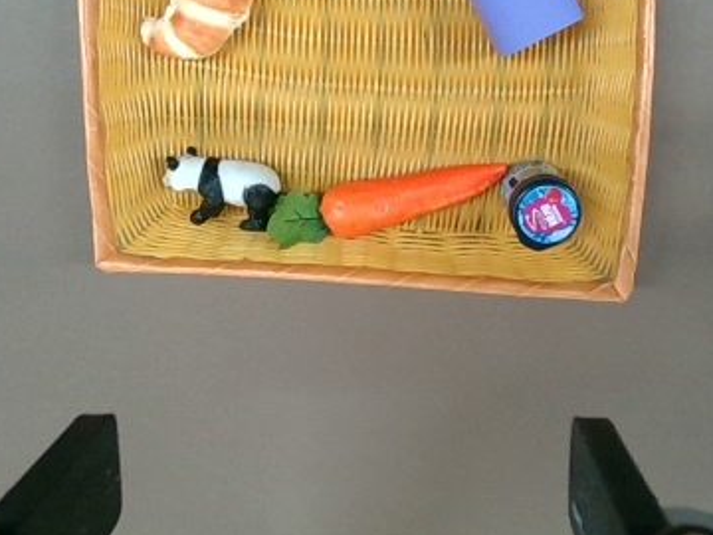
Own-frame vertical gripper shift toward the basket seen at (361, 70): up
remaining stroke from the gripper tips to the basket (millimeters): 438
